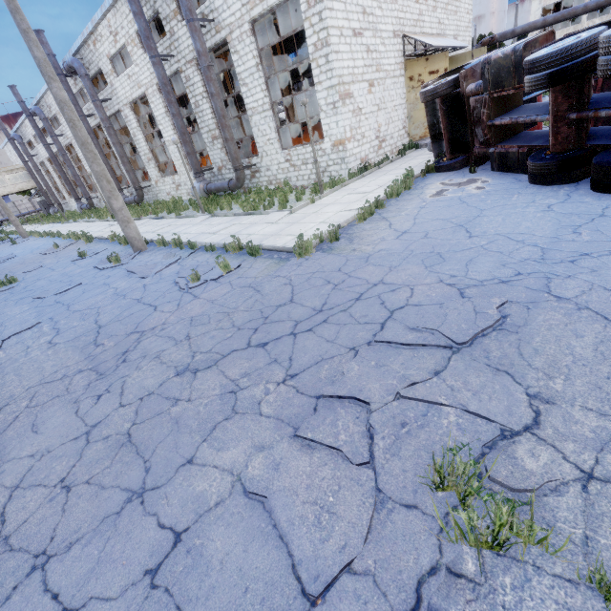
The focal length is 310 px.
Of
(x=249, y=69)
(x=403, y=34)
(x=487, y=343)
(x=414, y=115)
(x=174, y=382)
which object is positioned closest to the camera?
(x=487, y=343)

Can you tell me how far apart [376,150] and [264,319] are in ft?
45.2

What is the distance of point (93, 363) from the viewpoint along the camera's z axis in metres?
4.93

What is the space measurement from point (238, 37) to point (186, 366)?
53.5 feet

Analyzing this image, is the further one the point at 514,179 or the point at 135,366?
the point at 514,179

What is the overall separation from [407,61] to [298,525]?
67.7 feet

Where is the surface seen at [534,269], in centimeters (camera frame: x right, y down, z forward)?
(322, -50, 431)

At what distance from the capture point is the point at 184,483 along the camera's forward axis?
2701 millimetres

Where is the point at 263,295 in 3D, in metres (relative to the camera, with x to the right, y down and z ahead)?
(-0.78, -0.18, 5.64)

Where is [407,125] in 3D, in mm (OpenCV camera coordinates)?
(5757, -10189, 17297)

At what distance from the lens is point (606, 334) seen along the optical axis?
2949mm

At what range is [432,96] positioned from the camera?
9.69m

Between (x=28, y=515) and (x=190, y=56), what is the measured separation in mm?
20470

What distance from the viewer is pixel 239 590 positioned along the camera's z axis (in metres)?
1.96

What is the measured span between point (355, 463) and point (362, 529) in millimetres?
466

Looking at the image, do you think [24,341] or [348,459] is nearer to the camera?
[348,459]

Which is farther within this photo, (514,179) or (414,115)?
(414,115)

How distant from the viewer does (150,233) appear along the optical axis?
556 inches

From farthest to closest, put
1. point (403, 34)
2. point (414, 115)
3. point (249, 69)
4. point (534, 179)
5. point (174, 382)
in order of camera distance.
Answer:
1. point (414, 115)
2. point (403, 34)
3. point (249, 69)
4. point (534, 179)
5. point (174, 382)

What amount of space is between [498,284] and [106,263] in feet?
39.1

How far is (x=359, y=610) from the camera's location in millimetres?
1718

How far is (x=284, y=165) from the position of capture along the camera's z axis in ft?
52.6

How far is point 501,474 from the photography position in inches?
83.0
